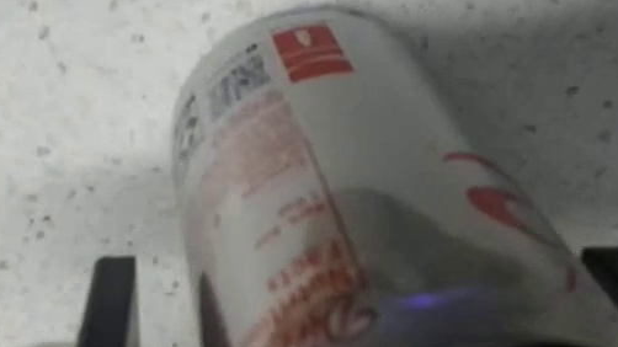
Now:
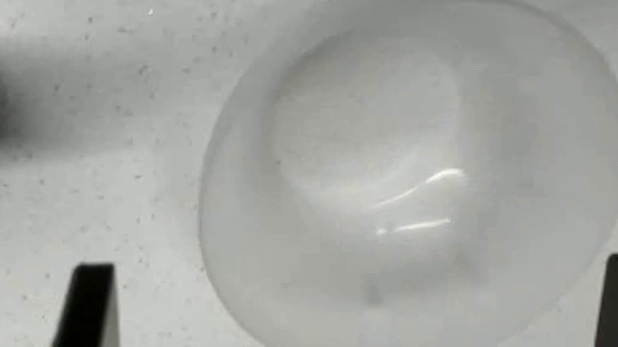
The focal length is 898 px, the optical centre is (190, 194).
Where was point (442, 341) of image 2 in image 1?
out of view
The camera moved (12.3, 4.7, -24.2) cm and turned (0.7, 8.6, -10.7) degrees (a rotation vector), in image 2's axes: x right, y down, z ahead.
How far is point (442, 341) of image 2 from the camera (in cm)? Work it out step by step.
In image 1: out of view, so can't triangulate
Depth by eye ≈ 46.7 cm
